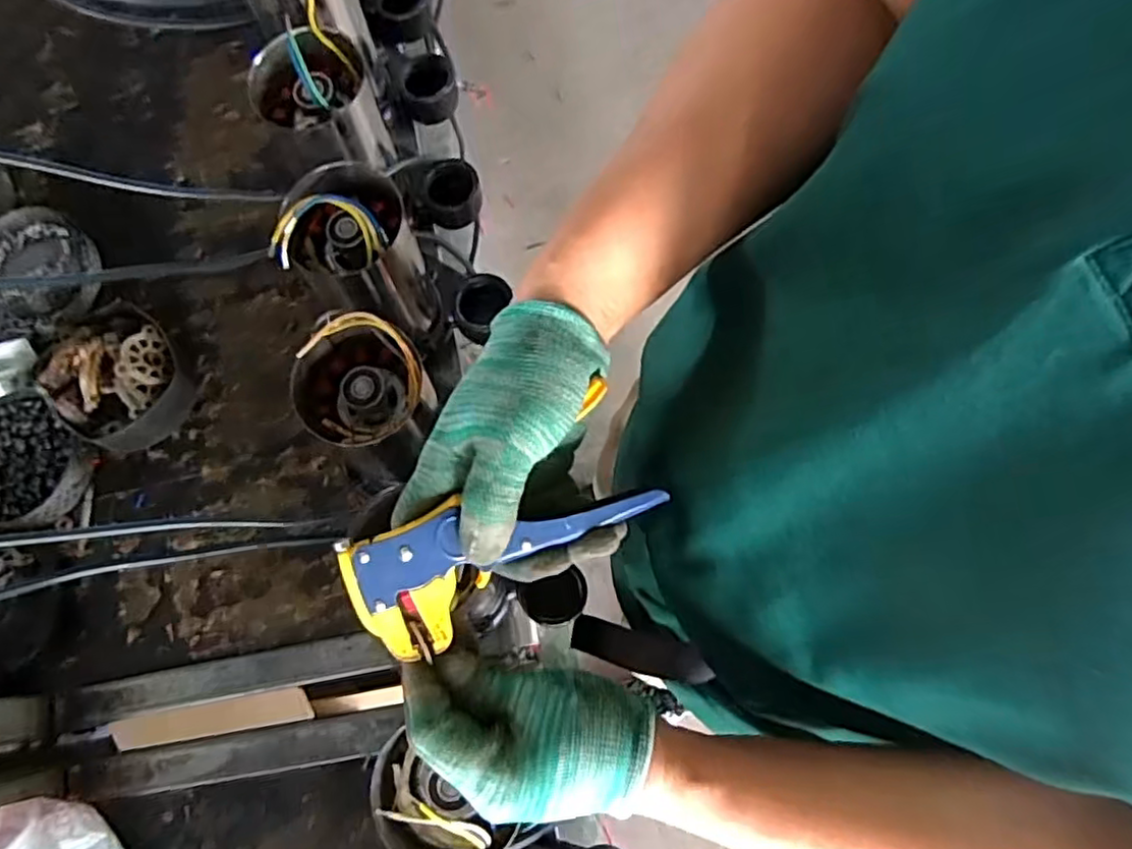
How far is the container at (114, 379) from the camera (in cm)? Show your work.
Opposite edges: (77, 323), (158, 444)
Real size ~ 13.2 cm
Apparent size = sqrt((158 - 77)**2 + (444 - 323)**2) = 146 px
Focal length ~ 680 px
Distance from the camera = focal length * real size / apparent size = 680 * 13.2 / 146 = 61.5 cm
